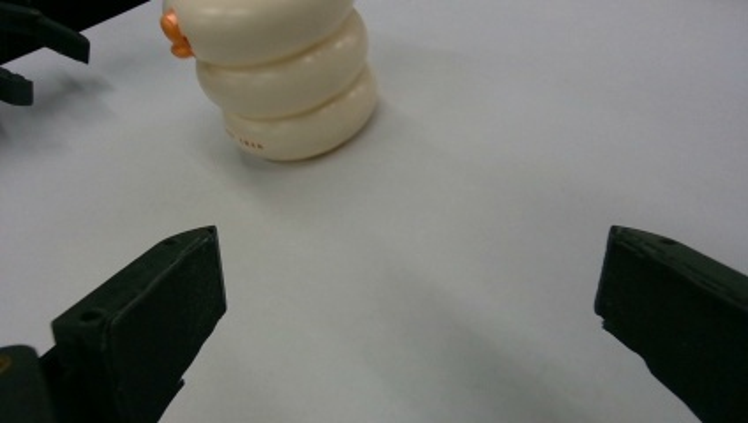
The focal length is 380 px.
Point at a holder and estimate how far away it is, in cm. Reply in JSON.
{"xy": [288, 83], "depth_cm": 19.5}
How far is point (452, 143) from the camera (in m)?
0.227
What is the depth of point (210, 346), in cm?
16.9
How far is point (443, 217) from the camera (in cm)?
19.3
